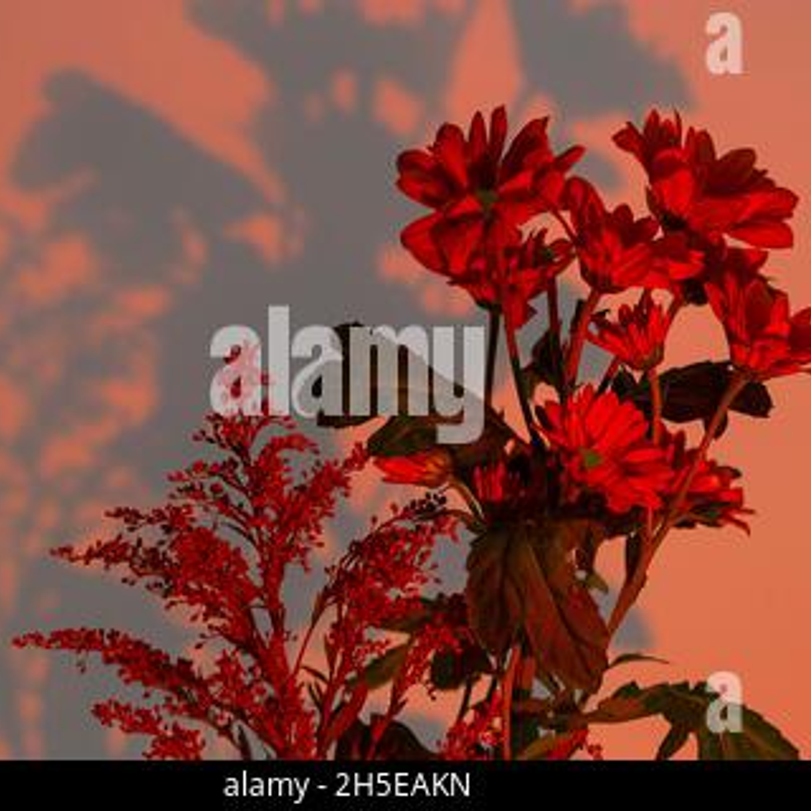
The bouquet of flowers appears at a camera distance of 717 millimeters.
As far as I can tell, the green stem seen at <520, 386> is 728 millimeters from the camera.
The distance separating the bouquet of flowers seen at <480, 482> and the green leaf seen at <695, 723> is roughly 106 millimeters.
Going straight from the green stem seen at <520, 386> to the red astilbe plume seen at <244, 591> covers 122 millimeters.
Pixel <117, 312> appears at a camera distance of 930 millimeters.
The red flower seen at <708, 186> lies at roughly 712 millimeters from the camera.
The 3D distance between pixel <117, 312> and the flower stem seen at <672, 508> comes to 302 millimeters.
